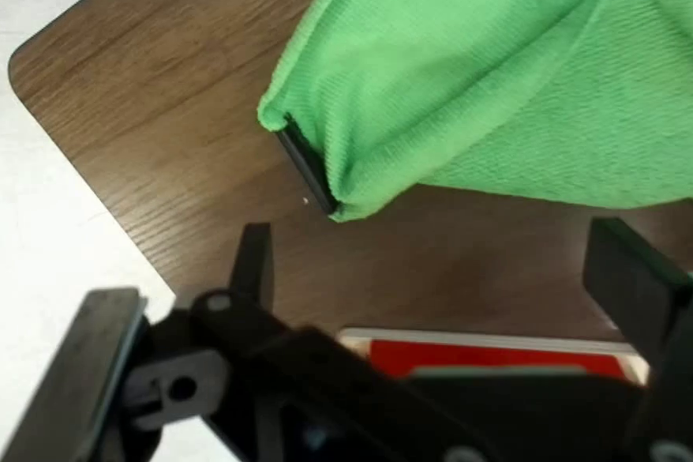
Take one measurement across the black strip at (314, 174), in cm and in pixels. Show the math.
True span ~ 4.5 cm
Edges: (285, 125), (335, 208)
Apparent span = sqrt((335 - 285)**2 + (208 - 125)**2) = 97 px
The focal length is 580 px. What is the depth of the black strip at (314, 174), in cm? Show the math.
Distance from the camera = focal length * true span / apparent span = 580 * 4.5 / 97 = 26.9 cm
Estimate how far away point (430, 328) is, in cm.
30.9
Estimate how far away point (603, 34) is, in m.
0.227
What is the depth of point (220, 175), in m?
0.287
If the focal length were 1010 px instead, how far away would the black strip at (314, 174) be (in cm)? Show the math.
Distance from the camera = focal length * true span / apparent span = 1010 * 4.5 / 97 = 46.9 cm
